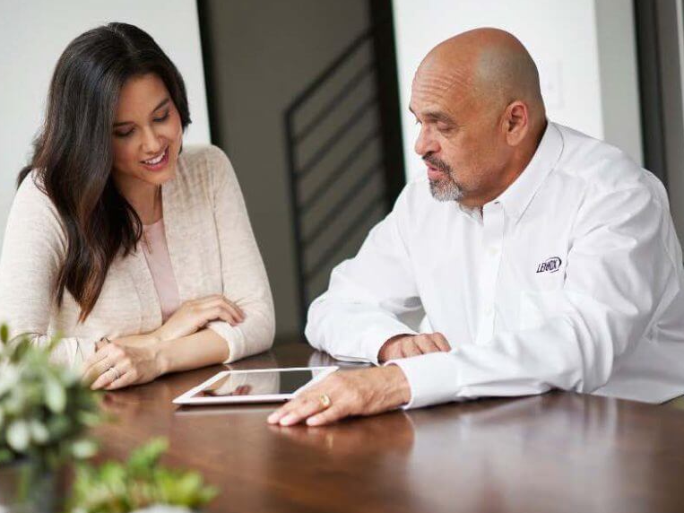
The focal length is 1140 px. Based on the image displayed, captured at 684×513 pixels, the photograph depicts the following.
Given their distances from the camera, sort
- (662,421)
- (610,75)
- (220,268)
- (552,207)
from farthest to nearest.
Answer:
(610,75)
(220,268)
(552,207)
(662,421)

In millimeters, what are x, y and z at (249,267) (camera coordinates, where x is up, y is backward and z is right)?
(-23, -2390, -193)

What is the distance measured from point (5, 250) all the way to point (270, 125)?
1.80 metres

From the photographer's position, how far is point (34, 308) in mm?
2118

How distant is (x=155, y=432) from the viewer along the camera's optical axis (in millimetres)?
1567

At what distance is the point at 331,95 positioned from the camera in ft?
13.3

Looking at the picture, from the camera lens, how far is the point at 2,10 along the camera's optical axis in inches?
123

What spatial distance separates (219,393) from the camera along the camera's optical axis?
69.8 inches

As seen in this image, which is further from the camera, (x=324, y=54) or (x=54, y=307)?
(x=324, y=54)

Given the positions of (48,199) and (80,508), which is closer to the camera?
(80,508)

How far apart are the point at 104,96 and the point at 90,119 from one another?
53 millimetres

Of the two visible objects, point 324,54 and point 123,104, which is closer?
point 123,104

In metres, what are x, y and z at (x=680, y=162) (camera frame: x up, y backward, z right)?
(0.29, -3.47, 1.04)

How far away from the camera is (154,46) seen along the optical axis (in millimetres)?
2293

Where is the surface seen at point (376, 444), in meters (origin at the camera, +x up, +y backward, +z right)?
(-0.23, -1.39, 0.04)

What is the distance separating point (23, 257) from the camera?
84.5 inches

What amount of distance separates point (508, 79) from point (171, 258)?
795 mm

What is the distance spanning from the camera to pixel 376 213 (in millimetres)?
4189

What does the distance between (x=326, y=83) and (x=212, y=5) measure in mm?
519

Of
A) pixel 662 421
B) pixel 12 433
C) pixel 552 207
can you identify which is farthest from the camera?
pixel 552 207

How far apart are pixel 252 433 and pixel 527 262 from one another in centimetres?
76

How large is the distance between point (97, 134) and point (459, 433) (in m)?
1.09

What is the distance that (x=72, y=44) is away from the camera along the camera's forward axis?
2.27 meters
